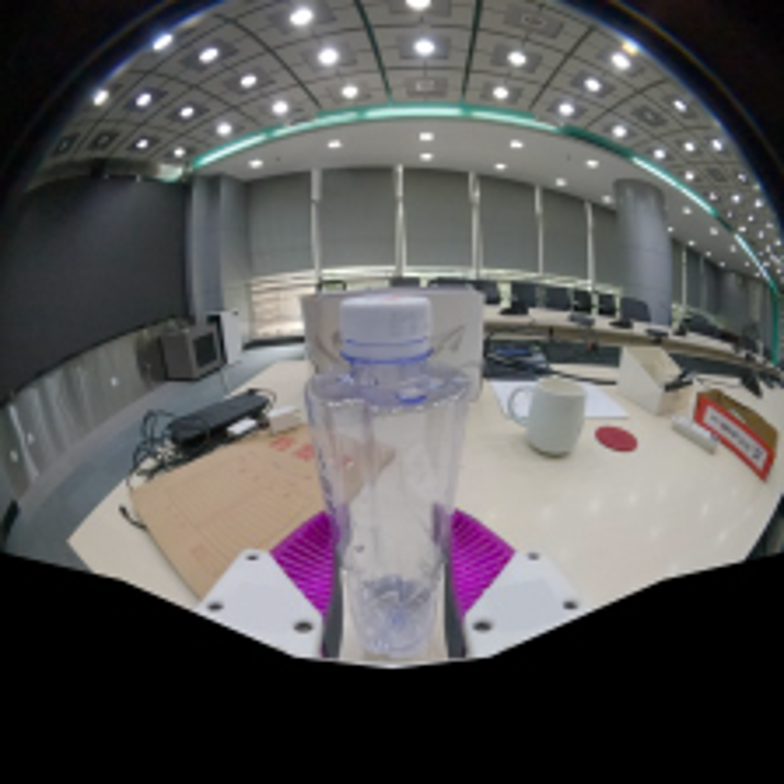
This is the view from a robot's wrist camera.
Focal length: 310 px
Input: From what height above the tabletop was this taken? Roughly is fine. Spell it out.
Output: twenty-four centimetres
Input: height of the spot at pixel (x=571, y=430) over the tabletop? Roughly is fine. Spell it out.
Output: five centimetres
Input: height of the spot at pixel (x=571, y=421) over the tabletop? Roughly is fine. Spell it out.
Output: six centimetres
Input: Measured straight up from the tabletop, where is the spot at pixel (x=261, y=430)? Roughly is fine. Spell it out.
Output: zero centimetres
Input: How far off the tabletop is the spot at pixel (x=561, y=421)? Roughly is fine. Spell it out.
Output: six centimetres
